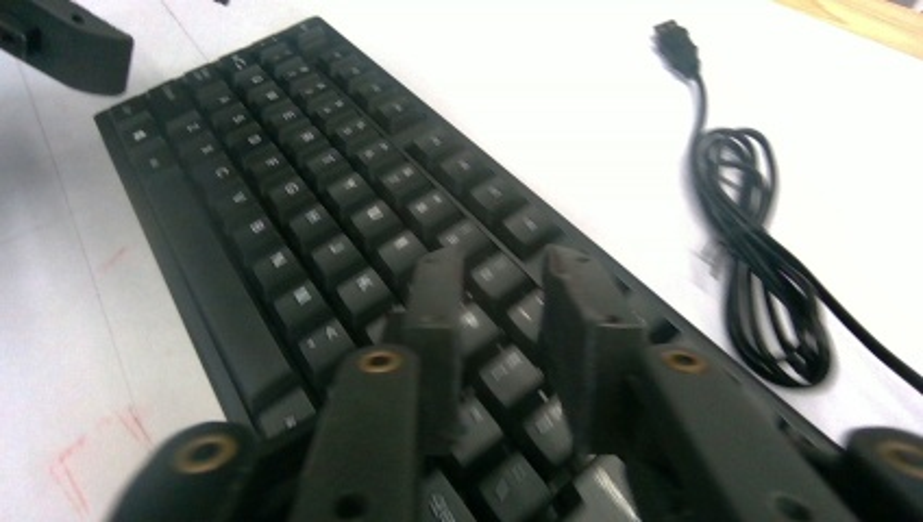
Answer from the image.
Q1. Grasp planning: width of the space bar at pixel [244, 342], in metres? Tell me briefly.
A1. I'd put it at 0.016 m.

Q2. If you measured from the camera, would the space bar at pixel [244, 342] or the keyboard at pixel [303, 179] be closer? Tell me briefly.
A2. Should be the space bar.

